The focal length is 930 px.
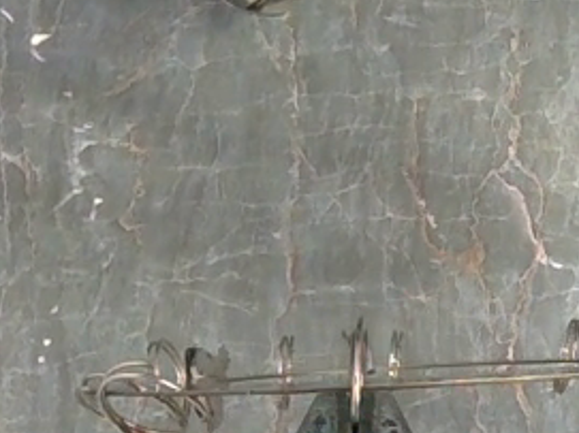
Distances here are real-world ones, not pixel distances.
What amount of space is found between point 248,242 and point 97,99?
0.283ft

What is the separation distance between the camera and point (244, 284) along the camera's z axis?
371mm

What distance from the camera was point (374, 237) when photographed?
1.197 feet

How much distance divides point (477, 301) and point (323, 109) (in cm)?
9.8

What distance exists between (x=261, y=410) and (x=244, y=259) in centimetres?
6.1

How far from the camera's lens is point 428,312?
0.358 metres

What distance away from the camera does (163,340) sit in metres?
0.373

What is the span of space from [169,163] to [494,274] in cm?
13.7

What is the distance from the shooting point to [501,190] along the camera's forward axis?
0.359 metres

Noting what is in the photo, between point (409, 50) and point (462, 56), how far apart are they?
21 millimetres

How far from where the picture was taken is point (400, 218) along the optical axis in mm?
364

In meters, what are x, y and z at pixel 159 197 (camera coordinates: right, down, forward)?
(-0.052, -0.007, 0.381)

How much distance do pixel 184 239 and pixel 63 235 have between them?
51 mm

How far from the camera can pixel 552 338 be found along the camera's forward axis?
0.350m

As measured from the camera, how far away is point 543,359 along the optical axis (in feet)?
1.136

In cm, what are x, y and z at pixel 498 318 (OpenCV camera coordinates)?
(8.2, 4.0, 35.3)

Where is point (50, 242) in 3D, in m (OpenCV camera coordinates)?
(-0.096, 0.011, 0.386)

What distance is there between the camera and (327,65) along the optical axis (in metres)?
0.376
